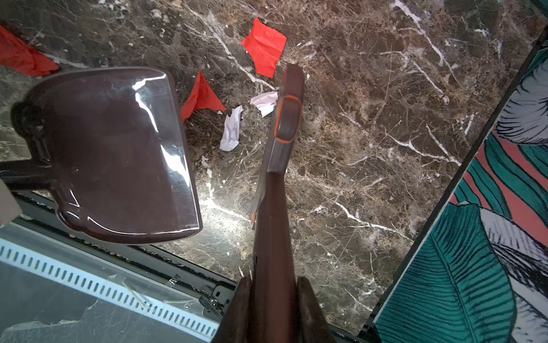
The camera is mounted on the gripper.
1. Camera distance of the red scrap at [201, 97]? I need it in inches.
~12.6 inches
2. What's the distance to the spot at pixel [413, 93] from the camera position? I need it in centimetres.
~36.0 centimetres
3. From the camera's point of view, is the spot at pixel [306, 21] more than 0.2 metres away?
Yes
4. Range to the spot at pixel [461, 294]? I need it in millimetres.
~360 millimetres
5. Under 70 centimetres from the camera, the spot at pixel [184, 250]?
Yes
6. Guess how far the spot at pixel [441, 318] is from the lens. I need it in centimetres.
~37.1 centimetres
